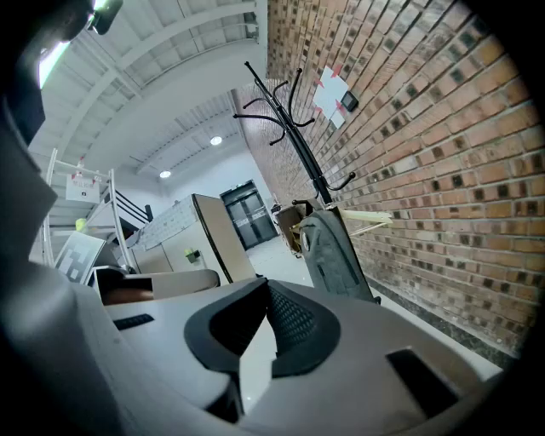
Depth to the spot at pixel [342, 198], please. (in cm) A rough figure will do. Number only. 98
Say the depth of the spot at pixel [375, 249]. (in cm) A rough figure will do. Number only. 80
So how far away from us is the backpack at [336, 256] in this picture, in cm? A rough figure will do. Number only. 33
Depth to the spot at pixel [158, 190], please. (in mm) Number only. 4694
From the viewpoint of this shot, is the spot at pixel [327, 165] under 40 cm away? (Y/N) N
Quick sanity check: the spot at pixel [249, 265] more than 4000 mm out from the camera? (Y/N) N
